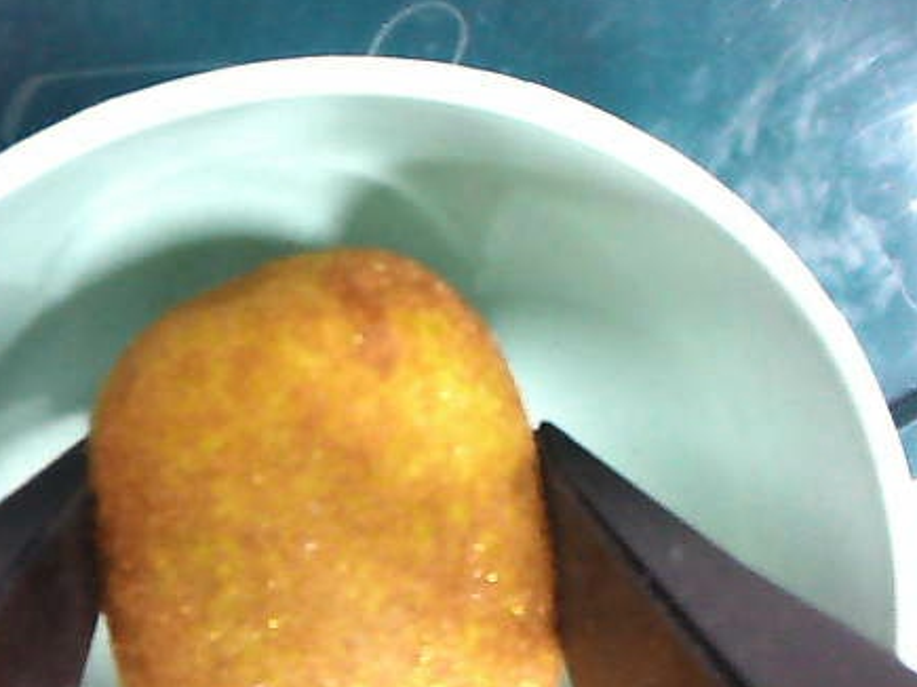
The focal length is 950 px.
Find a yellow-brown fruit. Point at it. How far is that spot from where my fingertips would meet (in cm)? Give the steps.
Where the fingertips would meet: pixel (335, 454), depth ≈ 12.3 cm
Yellow-brown fruit: pixel (323, 498), depth ≈ 9.5 cm
Forward = object depth - fingertip depth = 9.5 - 12.3 = -2.8 cm
Right of the fingertips ≈ -0.1 cm
Down from the fingertips ≈ -0.3 cm
Straight-line distance = √(forward² + right² + down²) = √((-2.8)² + (-0.1)² + (-0.3)²) = 2.8 cm
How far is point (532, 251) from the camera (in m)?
0.133
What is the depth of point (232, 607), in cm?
9.3
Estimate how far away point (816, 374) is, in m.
0.109
